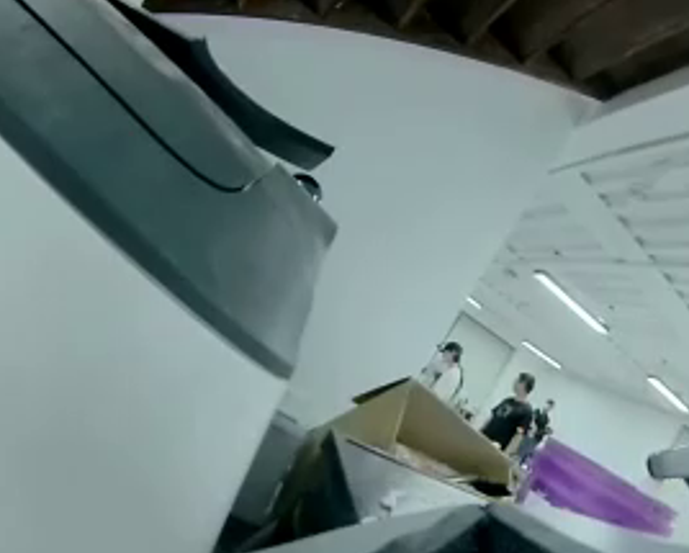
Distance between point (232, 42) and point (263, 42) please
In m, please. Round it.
0.10m
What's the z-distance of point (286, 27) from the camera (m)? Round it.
1.31m
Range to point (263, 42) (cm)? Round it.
130cm
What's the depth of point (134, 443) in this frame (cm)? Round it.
17cm
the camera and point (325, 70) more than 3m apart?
no
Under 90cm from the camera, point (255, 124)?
yes
